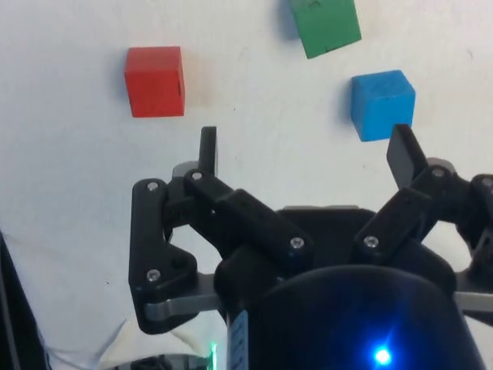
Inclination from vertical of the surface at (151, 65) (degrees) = 3°
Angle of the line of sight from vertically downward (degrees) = 39°
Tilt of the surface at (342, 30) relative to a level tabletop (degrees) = 2°
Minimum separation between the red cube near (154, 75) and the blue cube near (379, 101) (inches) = 6.8 in
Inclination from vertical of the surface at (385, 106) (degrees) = 87°
